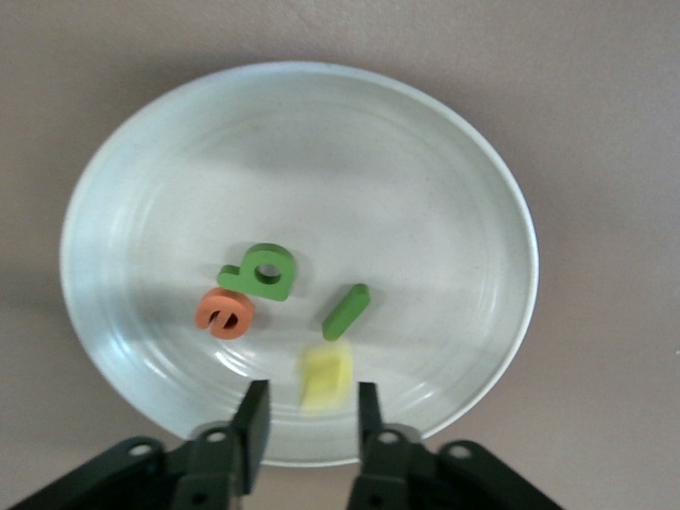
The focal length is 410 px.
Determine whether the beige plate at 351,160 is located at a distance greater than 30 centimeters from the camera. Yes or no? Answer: no
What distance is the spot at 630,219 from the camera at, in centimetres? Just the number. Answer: 19.1
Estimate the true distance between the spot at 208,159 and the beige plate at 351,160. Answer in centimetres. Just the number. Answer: 5.8
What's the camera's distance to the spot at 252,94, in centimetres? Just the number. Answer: 14.5
